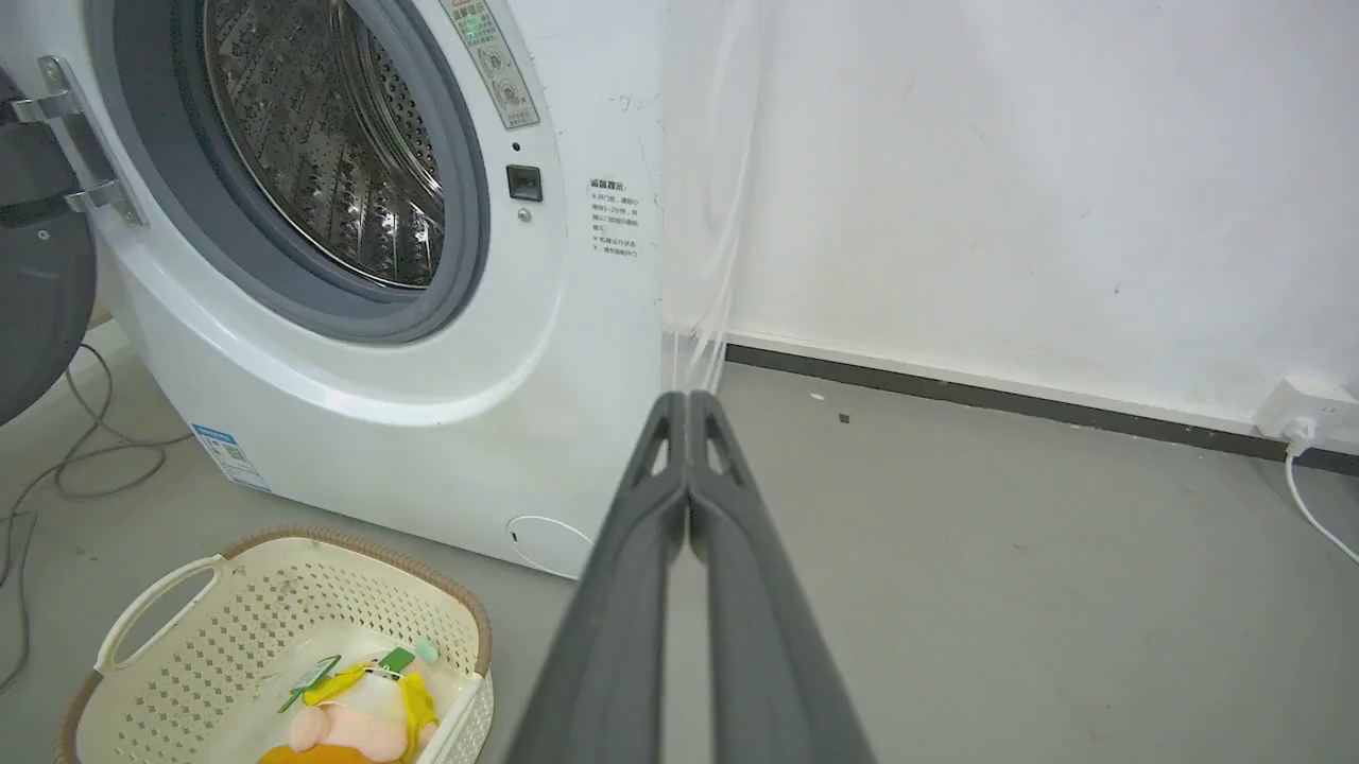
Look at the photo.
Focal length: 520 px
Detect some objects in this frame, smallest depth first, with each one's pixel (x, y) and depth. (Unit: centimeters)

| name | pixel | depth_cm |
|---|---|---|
| white washing machine | [430, 70] | 31.2 |
| colorful plush toy | [376, 712] | 44.9 |
| beige plastic laundry basket | [210, 687] | 48.2 |

